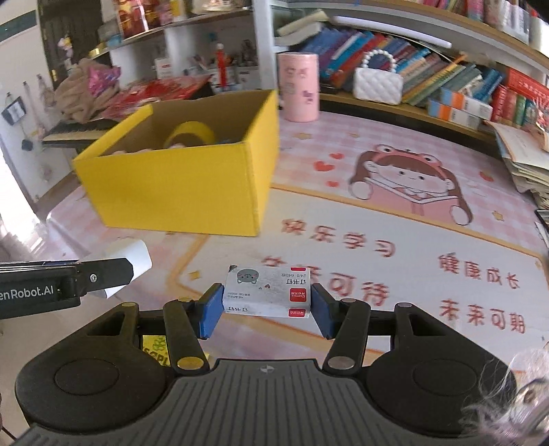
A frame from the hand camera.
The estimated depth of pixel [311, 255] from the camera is 273 millimeters.
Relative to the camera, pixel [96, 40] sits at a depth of 1038 millimeters.
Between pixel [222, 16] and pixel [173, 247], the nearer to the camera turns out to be pixel [173, 247].
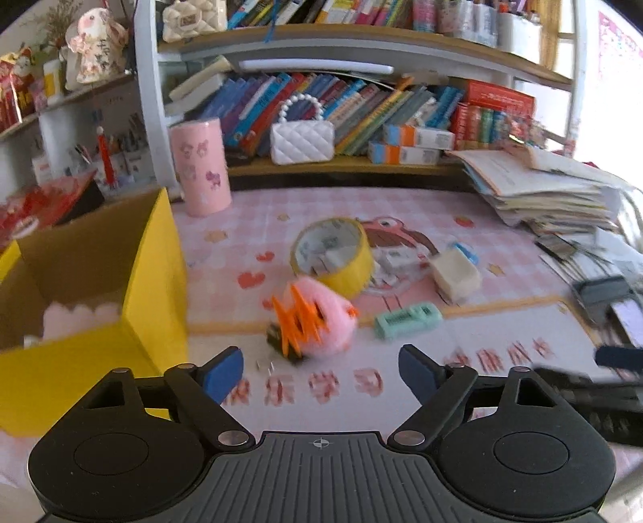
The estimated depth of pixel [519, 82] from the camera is 621 millimeters.
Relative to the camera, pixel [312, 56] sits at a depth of 536 millimeters.
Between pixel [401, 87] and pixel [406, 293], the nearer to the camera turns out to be pixel [406, 293].
